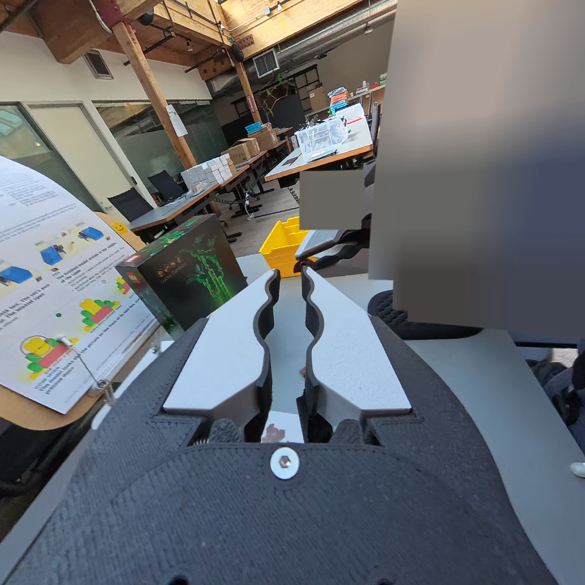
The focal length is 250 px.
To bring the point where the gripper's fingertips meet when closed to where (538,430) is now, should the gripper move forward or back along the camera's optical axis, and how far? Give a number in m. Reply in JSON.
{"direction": "forward", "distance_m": 0.128}

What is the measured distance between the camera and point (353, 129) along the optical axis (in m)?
2.326

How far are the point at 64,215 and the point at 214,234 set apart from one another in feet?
0.811

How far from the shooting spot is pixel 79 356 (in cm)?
36.4

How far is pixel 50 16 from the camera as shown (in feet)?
11.291

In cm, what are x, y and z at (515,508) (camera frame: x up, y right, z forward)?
(-21.1, 21.8, 24.0)

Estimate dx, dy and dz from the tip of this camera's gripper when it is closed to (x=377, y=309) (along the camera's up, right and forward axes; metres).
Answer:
(-0.048, 0.168, 0.330)

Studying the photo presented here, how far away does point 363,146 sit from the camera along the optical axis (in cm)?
153.3

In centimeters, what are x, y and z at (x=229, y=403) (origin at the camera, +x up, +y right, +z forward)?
(-3.0, -1.7, 6.6)

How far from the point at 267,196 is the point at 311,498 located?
5.346 m

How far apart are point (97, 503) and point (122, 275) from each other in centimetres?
42.5

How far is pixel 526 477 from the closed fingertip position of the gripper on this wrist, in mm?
334

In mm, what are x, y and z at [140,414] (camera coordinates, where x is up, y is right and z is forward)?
(-31, -39, 63)

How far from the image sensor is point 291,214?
3722mm

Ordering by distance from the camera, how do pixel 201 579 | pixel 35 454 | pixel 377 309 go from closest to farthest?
1. pixel 201 579
2. pixel 377 309
3. pixel 35 454

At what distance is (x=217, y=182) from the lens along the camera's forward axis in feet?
10.285

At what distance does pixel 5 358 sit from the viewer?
31.5cm

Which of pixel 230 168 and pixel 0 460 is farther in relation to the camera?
pixel 230 168

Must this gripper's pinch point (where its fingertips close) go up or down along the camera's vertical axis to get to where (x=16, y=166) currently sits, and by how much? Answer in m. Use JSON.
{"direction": "up", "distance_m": 0.203}

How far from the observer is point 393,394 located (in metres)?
0.067

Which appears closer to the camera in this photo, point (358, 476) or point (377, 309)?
point (358, 476)

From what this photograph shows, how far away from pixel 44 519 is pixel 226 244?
20.86 inches

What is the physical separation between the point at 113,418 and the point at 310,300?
0.074m

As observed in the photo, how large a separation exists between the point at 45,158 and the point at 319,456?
535.9 centimetres

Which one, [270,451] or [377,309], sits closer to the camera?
[270,451]

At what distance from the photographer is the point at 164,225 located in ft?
7.738

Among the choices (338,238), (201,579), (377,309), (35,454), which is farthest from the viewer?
(35,454)
